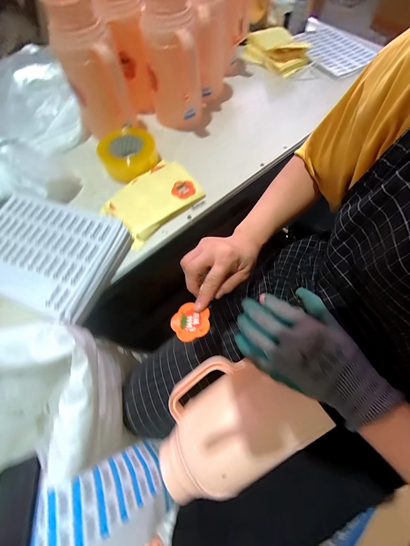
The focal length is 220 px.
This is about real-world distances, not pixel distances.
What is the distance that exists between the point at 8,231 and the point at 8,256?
61 mm

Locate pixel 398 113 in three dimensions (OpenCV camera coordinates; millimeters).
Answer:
(174, -144, 196)

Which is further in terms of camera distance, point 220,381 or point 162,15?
point 162,15

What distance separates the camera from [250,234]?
357 mm

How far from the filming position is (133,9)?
51.2 centimetres

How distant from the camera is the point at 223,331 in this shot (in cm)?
41.3

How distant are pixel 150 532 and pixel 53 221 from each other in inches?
21.49

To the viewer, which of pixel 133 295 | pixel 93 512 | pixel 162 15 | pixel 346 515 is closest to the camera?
pixel 93 512

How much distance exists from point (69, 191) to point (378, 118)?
1.942ft

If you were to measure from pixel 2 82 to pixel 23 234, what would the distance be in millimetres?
587

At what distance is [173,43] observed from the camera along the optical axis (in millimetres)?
469

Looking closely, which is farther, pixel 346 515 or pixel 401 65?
pixel 346 515

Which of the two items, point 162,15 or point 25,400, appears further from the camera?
point 162,15

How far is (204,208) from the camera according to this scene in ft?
1.658

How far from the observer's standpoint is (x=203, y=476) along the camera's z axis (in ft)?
0.935

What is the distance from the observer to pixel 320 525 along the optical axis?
309 millimetres

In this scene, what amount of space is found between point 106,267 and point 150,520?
0.398m

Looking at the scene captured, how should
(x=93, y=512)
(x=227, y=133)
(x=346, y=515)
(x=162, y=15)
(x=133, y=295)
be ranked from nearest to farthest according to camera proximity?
1. (x=93, y=512)
2. (x=346, y=515)
3. (x=162, y=15)
4. (x=227, y=133)
5. (x=133, y=295)

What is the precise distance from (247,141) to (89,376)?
67.5 cm

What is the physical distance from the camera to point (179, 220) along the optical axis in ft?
1.616

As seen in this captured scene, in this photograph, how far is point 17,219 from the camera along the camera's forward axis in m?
0.459

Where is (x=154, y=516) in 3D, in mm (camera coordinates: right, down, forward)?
(-73, 357, 319)

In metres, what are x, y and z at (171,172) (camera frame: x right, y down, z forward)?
(-0.081, -0.243, 0.526)
